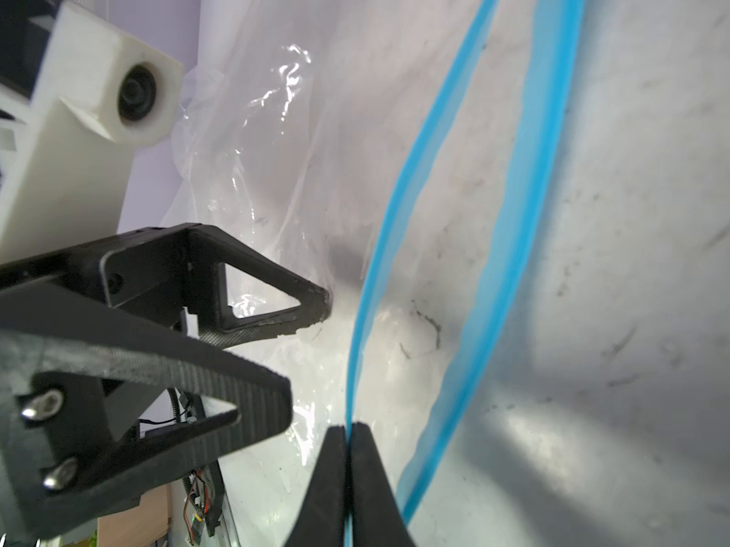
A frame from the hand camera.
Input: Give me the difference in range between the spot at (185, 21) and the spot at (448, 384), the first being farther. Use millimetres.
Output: The spot at (185, 21) sits 371 mm further back.
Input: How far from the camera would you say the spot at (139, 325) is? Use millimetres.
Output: Somewhere near 84 mm.
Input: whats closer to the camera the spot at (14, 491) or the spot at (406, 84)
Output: That would be the spot at (14, 491).
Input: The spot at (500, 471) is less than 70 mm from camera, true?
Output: no
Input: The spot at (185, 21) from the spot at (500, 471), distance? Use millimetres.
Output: I get 675 mm.
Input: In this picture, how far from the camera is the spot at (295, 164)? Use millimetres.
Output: The depth is 191 mm.
